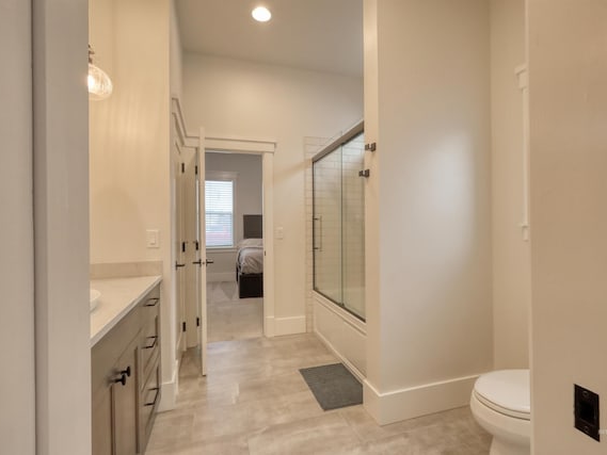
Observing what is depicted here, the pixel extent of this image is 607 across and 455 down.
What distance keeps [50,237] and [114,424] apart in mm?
1061

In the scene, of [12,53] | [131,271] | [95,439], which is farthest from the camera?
[131,271]

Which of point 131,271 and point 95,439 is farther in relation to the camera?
point 131,271

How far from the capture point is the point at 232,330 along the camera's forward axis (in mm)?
3585

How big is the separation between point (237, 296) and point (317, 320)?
7.34 feet

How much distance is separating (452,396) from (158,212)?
2.34 m

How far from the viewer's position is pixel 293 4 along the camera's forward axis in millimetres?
2537

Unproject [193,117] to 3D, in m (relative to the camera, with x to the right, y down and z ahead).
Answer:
(-1.15, -1.16, 3.19)

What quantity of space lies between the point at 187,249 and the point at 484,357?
8.95 feet

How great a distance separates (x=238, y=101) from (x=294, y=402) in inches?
116

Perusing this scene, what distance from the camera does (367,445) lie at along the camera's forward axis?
1.68 metres

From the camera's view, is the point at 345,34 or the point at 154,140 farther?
the point at 345,34

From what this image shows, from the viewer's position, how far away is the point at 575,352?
1.86 feet

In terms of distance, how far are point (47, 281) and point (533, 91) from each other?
0.92 meters

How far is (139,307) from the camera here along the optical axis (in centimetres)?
149

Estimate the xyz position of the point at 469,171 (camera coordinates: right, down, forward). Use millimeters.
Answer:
(1137, -385, 2036)

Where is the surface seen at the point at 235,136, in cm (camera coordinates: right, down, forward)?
(-74, -98, 328)

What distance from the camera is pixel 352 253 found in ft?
9.43

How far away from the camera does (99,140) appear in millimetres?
2003

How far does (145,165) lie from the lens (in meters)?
2.06

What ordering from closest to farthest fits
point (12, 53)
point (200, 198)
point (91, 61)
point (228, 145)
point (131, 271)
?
1. point (12, 53)
2. point (91, 61)
3. point (131, 271)
4. point (200, 198)
5. point (228, 145)

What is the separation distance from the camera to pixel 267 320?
3362mm

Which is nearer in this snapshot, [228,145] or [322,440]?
[322,440]
